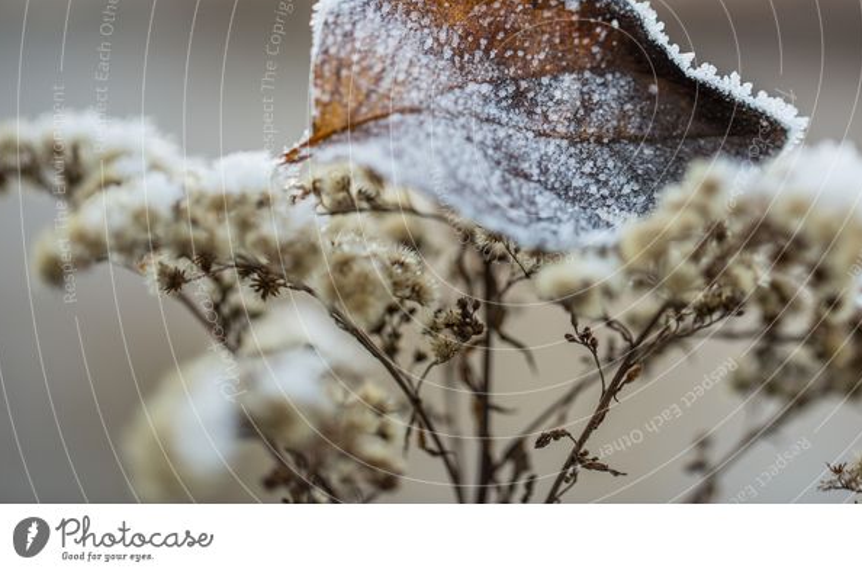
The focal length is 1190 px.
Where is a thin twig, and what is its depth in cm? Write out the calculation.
Pixel: (607, 401)
Endpoints: (546, 501), (663, 305)
Size in pixels = √((663 - 546)² + (501 - 305)²) = 228 px
True size ≈ 2.5 cm
Depth = focal length × true size / size in pixels = 1190 × 2.5 / 228 = 13.0 cm
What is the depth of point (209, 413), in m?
0.128
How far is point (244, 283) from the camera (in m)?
0.126
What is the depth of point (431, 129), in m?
0.126
